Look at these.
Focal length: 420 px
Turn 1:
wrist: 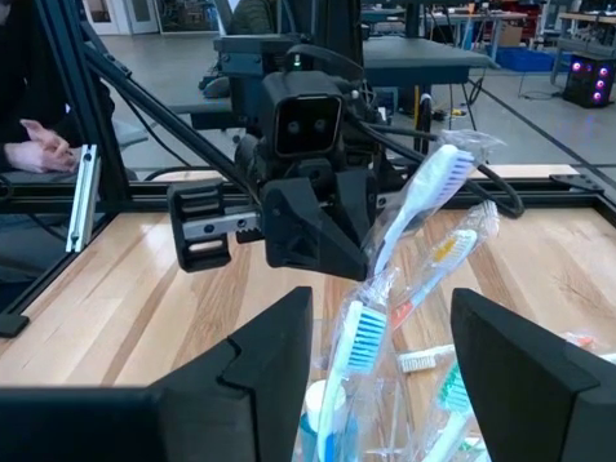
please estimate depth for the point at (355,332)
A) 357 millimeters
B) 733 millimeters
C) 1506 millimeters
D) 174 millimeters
D) 174 millimeters
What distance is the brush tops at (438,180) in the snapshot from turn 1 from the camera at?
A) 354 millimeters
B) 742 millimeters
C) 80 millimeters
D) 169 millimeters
D) 169 millimeters
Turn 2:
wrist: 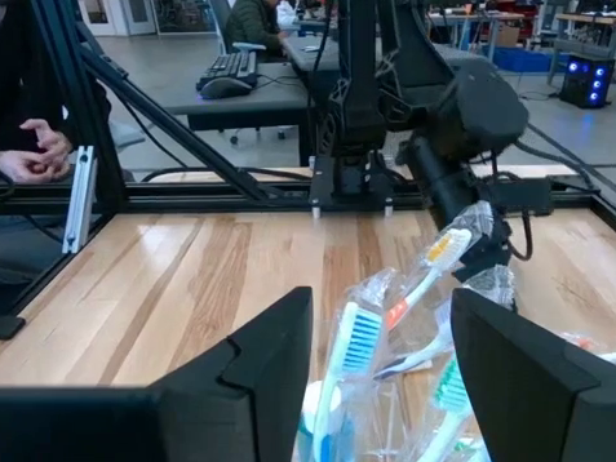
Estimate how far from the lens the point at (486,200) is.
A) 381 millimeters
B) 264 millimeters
A) 381 millimeters
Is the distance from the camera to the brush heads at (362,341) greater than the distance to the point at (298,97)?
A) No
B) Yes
A) No
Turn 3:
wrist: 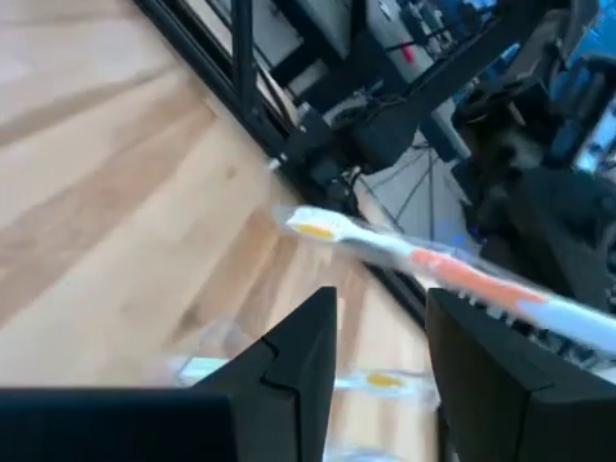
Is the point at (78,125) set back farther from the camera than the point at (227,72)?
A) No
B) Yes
A) No
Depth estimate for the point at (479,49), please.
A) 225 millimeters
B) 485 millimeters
B) 485 millimeters
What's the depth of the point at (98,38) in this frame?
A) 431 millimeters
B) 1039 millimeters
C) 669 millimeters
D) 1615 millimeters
A) 431 millimeters
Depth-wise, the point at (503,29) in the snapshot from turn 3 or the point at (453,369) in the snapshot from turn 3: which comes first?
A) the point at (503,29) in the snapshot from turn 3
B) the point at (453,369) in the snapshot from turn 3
B) the point at (453,369) in the snapshot from turn 3
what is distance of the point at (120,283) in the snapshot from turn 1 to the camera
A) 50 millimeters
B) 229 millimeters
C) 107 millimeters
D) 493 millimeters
D) 493 millimeters
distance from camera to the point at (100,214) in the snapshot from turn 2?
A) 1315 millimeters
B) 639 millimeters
B) 639 millimeters
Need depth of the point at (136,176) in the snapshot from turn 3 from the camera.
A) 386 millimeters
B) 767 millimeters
A) 386 millimeters
